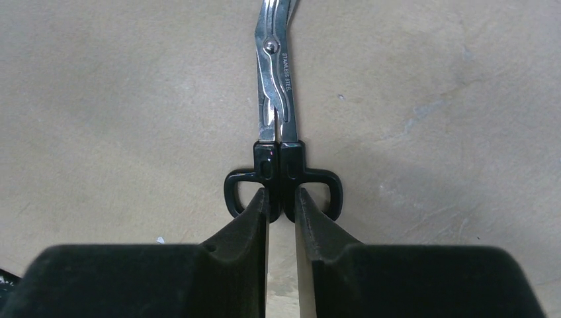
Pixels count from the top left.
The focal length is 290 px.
**Question:** How far is point (425, 291) from me, looking through this camera (cm)? Leave out the unit.
**Answer:** 3.1

**Question:** For this image, is the camera closer to point (61, 195) or not, when compared with point (509, 124)?
**Answer:** no

**Question:** I'd like the distance from the camera to point (129, 118). Answer in cm. Leave out the unit.
**Answer:** 15.1

**Question:** dist point (425, 291) to point (129, 118) (cm)? Leave out the unit.
**Answer:** 15.9

**Question:** If I drew a straight line from point (61, 195) to point (509, 124), how long would it be (cm)? Leave out the unit.
**Answer:** 24.8

